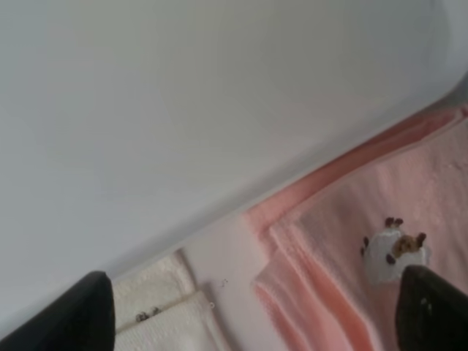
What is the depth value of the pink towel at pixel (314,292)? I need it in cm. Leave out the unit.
22.8
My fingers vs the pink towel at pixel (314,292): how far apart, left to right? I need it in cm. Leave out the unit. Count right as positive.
3.6
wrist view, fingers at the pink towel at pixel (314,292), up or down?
down
